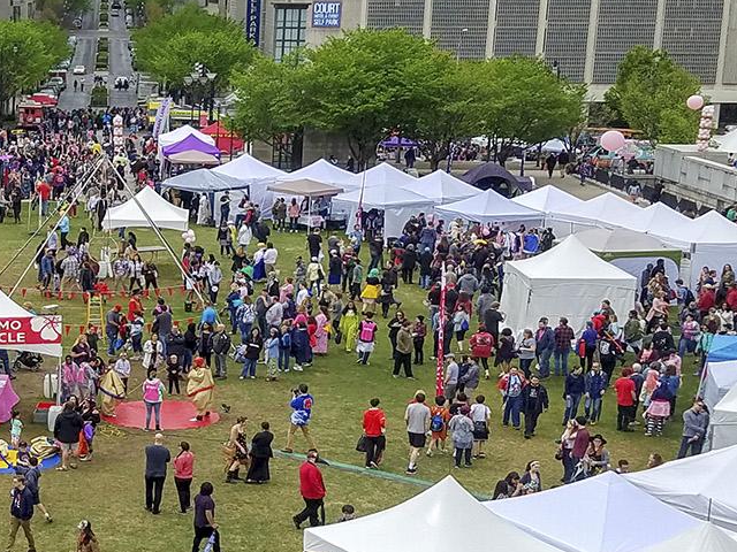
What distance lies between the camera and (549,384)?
25.2 meters

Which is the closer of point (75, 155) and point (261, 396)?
point (261, 396)

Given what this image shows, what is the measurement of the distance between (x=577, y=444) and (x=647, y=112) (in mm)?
49187

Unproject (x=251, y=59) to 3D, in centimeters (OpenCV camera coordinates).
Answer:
(-629, -1173, 7688)

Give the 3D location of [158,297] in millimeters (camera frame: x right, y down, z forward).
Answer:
(-4194, 440, 28365)

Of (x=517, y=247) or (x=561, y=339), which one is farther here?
(x=517, y=247)

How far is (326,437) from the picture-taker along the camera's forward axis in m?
21.2

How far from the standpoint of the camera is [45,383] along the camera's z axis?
2180 centimetres

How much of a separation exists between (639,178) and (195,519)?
37584 mm

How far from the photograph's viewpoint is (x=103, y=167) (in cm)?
4061

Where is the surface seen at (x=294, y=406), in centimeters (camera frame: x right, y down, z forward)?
(-105, 182, 2005)

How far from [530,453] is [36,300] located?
12175 millimetres

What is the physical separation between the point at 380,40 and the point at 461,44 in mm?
29780

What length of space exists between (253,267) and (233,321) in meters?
4.50

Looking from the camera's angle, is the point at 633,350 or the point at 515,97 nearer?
the point at 633,350

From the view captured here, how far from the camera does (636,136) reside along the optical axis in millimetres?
67487

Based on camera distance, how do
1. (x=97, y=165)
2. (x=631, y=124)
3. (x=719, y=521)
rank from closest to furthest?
(x=719, y=521) < (x=97, y=165) < (x=631, y=124)

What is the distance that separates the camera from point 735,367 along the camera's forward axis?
843 inches

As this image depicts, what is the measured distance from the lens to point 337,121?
5007 centimetres

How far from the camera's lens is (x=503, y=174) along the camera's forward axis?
143 ft

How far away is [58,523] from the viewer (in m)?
16.9

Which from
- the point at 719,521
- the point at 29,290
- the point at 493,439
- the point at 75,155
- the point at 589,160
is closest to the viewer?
the point at 719,521

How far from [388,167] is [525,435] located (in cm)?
1593
